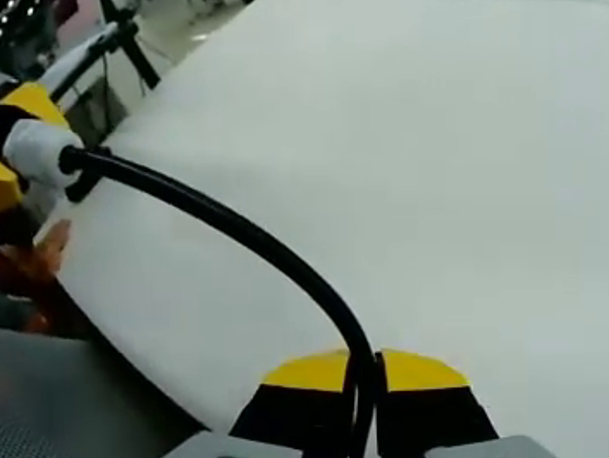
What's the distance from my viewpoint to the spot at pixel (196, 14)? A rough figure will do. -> about 380 cm
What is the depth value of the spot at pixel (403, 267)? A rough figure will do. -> about 21 cm
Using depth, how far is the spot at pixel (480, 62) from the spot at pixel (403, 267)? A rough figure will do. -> about 23 cm
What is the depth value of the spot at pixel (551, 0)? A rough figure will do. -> about 32 cm
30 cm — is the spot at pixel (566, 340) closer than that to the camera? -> yep
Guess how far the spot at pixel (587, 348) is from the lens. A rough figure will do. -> about 14 cm
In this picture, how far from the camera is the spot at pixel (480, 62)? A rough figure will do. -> about 29 cm
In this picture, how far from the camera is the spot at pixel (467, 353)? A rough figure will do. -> about 17 cm
